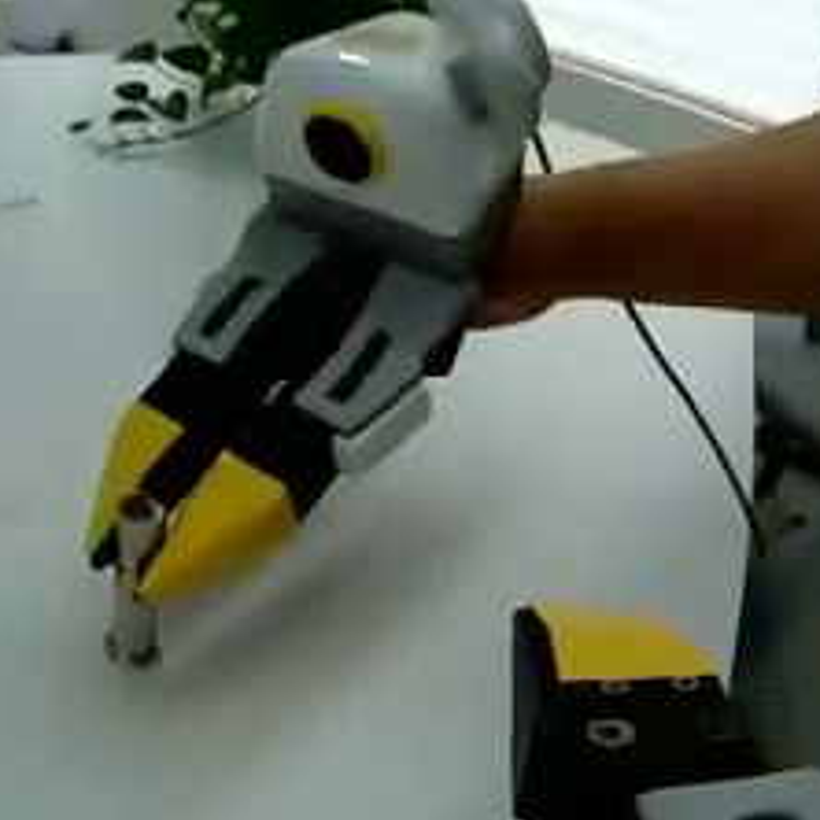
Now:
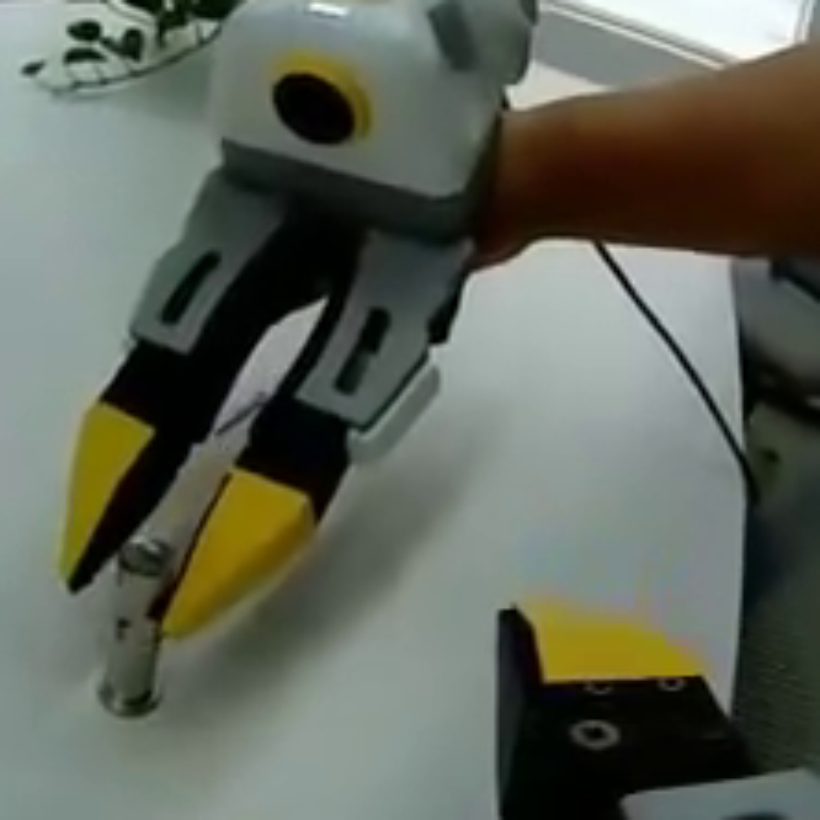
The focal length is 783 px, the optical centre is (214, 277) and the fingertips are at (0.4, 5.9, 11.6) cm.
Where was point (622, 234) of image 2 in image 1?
[645, 293]
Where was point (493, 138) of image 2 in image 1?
[508, 189]
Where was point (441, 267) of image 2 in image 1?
[446, 301]
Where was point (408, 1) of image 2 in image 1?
[429, 55]
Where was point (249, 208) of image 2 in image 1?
[291, 239]
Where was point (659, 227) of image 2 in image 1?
[678, 286]
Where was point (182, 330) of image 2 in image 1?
[219, 343]
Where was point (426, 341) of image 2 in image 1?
[422, 367]
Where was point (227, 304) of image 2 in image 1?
[262, 323]
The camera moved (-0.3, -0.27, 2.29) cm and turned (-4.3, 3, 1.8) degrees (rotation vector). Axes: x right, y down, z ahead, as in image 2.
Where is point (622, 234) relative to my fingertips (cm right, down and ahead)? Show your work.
Match in image 1: (645, 293)
Lens distortion: too large to triangulate
Estimated depth ~ 26.2 cm
Right of the camera ~ 15.1 cm
Down from the camera ~ -1.6 cm
Offset = (right, down, depth) - fingertips = (15.1, -1.6, 26.2) - (0.4, 5.9, 11.6) = (14.7, -7.5, 14.6) cm
Is that point where the fingertips would close? no
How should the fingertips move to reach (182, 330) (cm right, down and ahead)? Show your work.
Match in image 1: (219, 343)
Lens distortion: too large to triangulate
Estimated depth ~ 21.8 cm
Right of the camera = (x - centre x) * depth / focal length = (182 - 214) * 21.8 / 783 = -0.9 cm
Down from the camera = (y - centre y) * depth / focal length = (330 - 277) * 21.8 / 783 = 1.5 cm
Offset = (right, down, depth) - fingertips = (-0.9, 1.5, 21.8) - (0.4, 5.9, 11.6) = (-1.3, -4.4, 10.2) cm
Is that point where the fingertips would close? no
